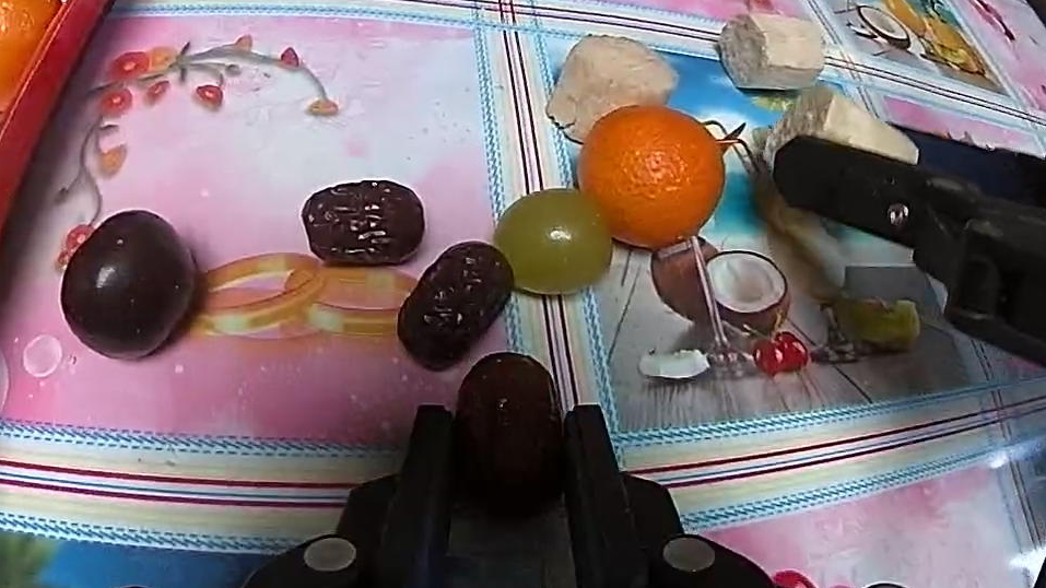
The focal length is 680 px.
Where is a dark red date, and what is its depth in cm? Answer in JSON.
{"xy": [504, 435], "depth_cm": 11.4}
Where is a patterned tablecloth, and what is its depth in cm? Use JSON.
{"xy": [343, 60], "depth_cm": 18.0}
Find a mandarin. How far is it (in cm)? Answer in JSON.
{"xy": [654, 174], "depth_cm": 14.6}
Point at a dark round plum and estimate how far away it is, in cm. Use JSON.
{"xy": [129, 282], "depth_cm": 11.1}
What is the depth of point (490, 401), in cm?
11.8
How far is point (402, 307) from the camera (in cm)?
13.6
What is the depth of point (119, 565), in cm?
10.2
